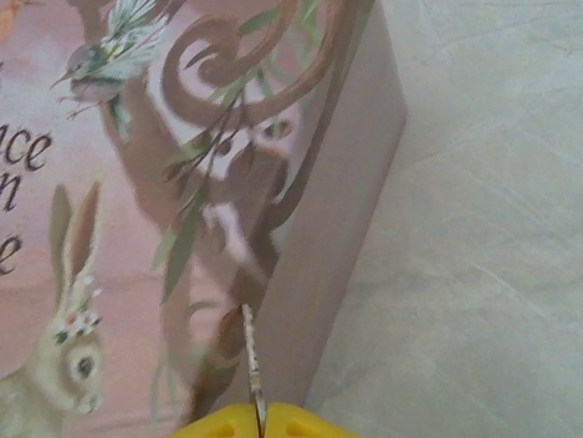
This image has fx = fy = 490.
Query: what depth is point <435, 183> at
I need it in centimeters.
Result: It's roughly 17.6 centimeters from the lens.
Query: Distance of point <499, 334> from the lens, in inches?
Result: About 6.1 inches.
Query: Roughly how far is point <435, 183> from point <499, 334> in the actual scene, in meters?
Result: About 0.054 meters apart.
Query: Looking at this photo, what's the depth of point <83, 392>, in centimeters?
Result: 10.3 centimeters or so.
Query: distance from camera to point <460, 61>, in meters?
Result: I'd estimate 0.187 meters.
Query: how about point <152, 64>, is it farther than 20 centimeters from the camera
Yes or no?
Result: no
